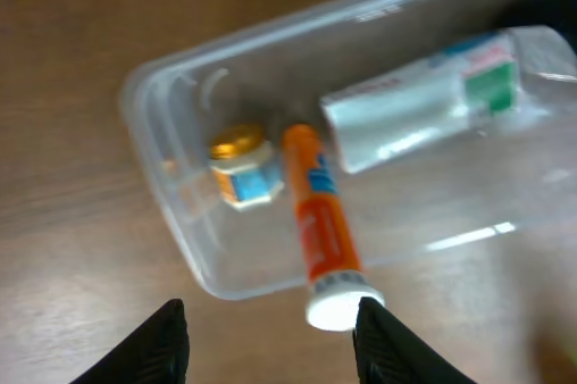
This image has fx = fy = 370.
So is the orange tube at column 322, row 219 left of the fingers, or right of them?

right

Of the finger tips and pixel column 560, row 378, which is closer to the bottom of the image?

pixel column 560, row 378

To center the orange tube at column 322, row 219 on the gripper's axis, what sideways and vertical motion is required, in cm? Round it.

3 centimeters to the right, 3 centimeters down

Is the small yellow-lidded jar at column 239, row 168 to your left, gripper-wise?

yes

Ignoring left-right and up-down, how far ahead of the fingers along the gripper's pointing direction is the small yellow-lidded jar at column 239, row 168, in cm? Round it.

around 15 centimeters

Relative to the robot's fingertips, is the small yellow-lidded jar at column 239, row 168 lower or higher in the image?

higher

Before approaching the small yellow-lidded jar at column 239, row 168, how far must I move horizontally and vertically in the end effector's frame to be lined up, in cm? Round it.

2 centimeters to the left, 2 centimeters down

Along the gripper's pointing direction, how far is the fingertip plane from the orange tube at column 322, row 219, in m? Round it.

around 0.10 meters

